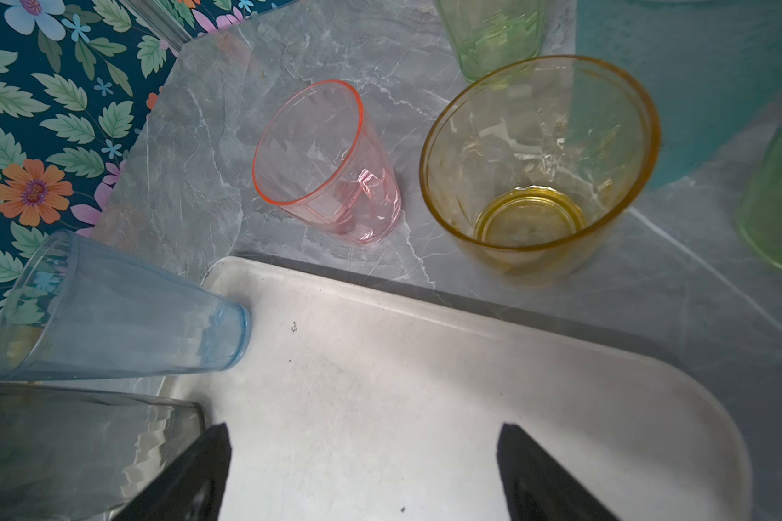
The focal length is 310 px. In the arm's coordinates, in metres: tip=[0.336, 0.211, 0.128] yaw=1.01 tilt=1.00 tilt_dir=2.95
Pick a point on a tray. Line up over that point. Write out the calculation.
Tray: at (366, 400)
Where the gripper would land: (448, 428)
Gap right in the image ≈ -0.052 m
Gap up in the image ≈ 0.016 m
Image right, in the arm's axes = (cos(yaw), sin(yaw)) = (cos(1.01), sin(1.01)) = (0.532, 0.847)
Image up, in the arm's axes = (-sin(yaw), cos(yaw)) = (-0.847, 0.532)
Move = gap right × image right + gap up × image up = -0.052 × (0.532, 0.847) + 0.016 × (-0.847, 0.532) = (-0.041, -0.036) m
Target = tip + move = (0.336, 0.211) + (-0.041, -0.036) = (0.295, 0.175) m
Length of the move = √((-0.041)² + (-0.036)²) = 0.055 m
Lined up before moving (within 0.02 m)? 0.055 ≥ 0.02, so no
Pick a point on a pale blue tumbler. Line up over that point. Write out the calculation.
Pale blue tumbler: at (99, 316)
Where the gripper would land: (448, 428)
Gap right in the image ≈ -0.163 m
Gap up in the image ≈ 0.056 m
Image right, in the arm's axes = (cos(yaw), sin(yaw)) = (cos(1.01), sin(1.01)) = (0.532, 0.847)
Image up, in the arm's axes = (-sin(yaw), cos(yaw)) = (-0.847, 0.532)
Move = gap right × image right + gap up × image up = -0.163 × (0.532, 0.847) + 0.056 × (-0.847, 0.532) = (-0.134, -0.108) m
Target = tip + move = (0.336, 0.211) + (-0.134, -0.108) = (0.202, 0.103) m
Length of the move = √((-0.134)² + (-0.108)²) = 0.172 m
Lined up before moving (within 0.02 m)? 0.172 ≥ 0.02, so no
